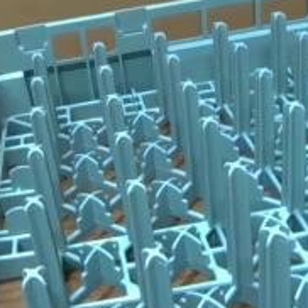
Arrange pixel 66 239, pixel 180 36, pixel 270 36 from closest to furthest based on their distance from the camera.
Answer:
1. pixel 66 239
2. pixel 270 36
3. pixel 180 36

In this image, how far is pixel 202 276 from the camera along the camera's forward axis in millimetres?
353

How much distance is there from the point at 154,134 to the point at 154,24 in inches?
5.11

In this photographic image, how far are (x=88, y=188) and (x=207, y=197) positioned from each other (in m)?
0.103

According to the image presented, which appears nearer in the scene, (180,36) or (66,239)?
(66,239)

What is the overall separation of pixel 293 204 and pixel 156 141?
0.447 feet

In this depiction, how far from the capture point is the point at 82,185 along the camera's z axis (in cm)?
42.5

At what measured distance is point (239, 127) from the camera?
18.48 inches

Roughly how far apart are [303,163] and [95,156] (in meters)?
0.166

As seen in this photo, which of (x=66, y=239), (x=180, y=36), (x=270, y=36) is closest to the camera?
(x=66, y=239)

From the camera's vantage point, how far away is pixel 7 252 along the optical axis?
0.374 metres

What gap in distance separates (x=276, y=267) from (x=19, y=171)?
0.228 m

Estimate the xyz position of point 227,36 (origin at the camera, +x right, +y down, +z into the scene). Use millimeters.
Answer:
(63, -102, 478)

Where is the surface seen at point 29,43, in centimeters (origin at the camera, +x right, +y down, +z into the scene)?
(-11.5, -10.3, 49.4)

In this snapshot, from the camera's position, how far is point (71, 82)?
1.698ft

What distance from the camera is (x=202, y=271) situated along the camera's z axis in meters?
0.352

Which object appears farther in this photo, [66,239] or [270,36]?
[270,36]

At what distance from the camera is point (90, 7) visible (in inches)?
23.29

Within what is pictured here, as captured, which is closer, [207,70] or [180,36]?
[207,70]

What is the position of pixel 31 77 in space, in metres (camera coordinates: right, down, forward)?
(-0.112, -0.070, 0.488)

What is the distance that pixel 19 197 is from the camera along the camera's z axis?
1.336ft

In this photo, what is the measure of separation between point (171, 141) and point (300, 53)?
0.133 meters

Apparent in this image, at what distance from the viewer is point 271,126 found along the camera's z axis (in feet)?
1.331
